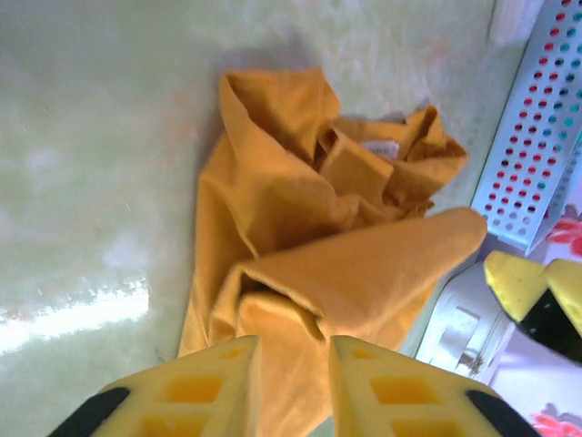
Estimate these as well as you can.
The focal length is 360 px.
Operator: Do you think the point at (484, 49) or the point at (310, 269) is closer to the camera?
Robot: point at (310, 269)
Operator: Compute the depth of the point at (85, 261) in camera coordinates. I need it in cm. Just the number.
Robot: 13.5
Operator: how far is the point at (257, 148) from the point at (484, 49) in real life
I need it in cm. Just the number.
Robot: 29.5
